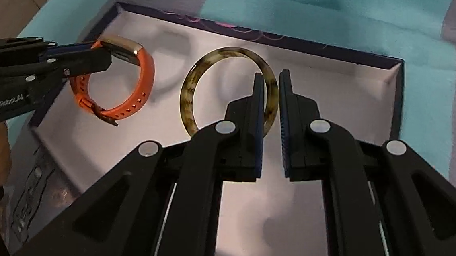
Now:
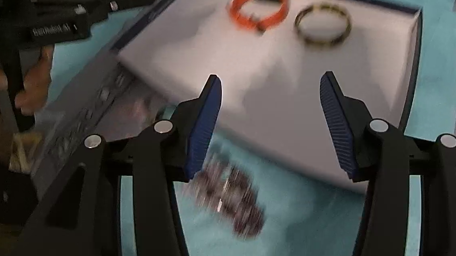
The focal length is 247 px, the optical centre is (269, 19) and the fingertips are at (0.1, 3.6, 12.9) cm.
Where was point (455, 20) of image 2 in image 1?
[448, 60]
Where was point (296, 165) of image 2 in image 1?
out of view
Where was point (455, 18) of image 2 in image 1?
[448, 56]
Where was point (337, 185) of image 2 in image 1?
out of view
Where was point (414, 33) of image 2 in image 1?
[392, 88]
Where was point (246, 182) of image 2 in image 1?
out of view
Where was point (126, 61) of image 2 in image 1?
[43, 140]
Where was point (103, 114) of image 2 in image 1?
[40, 197]
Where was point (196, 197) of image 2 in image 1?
out of view
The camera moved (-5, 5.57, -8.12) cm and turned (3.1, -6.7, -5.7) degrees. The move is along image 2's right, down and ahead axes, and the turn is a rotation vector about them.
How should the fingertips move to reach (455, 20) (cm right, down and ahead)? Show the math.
In image 1: (448, 60)
Lens distortion: too large to triangulate
Depth ≈ 22.3 cm
Right of the camera ≈ 21.3 cm
Down from the camera ≈ 0.2 cm
Offset = (right, down, depth) - fingertips = (21.3, 0.2, 22.3) - (0.1, 3.6, 12.9) = (21.2, -3.4, 9.4) cm
Would the fingertips close on that exact spot? no
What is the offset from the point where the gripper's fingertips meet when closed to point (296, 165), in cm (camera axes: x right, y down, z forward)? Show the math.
In image 1: out of view, so can't triangulate
Depth ≈ 13.6 cm
Right of the camera ≈ 1.7 cm
Down from the camera ≈ 9.3 cm
Offset = (right, down, depth) - fingertips = (1.7, 9.3, 13.6) - (0.1, 3.6, 12.9) = (1.6, 5.7, 0.7) cm
Would the fingertips close on that exact spot? no
